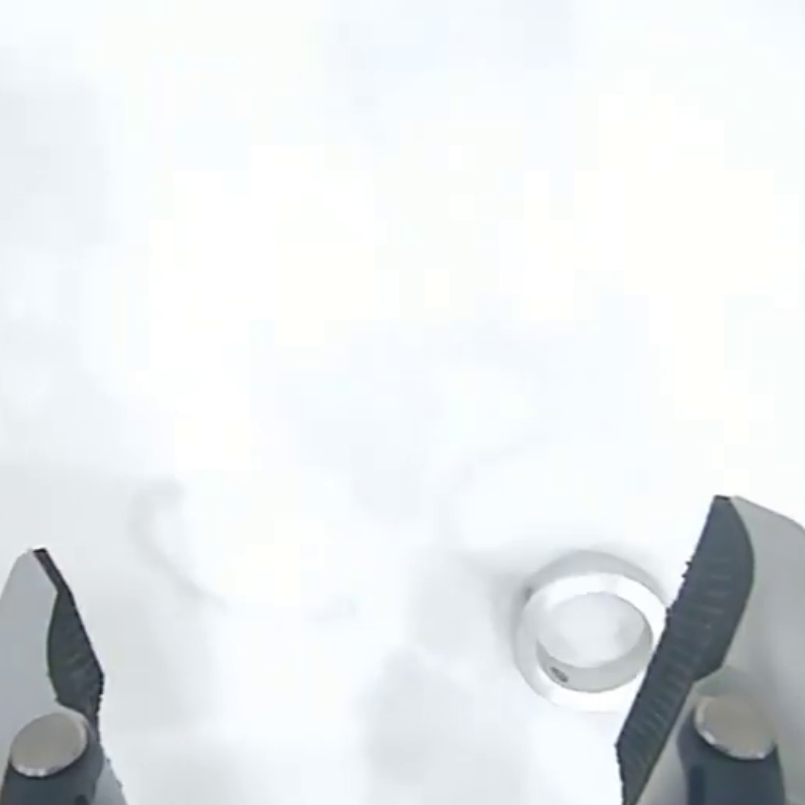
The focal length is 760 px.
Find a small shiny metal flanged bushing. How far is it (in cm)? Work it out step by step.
Location: (601, 685)
Edge pixels: (552, 701), (616, 559)
Size in pixels = √((616 − 552)² + (701 − 559)²) = 156 px
Physical size ≈ 5.1 cm
Distance = focal length × physical size / size in pixels = 760 × 5.1 / 156 = 24.8 cm
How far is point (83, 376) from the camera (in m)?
0.249
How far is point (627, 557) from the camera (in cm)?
24.1
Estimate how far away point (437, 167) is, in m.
0.211
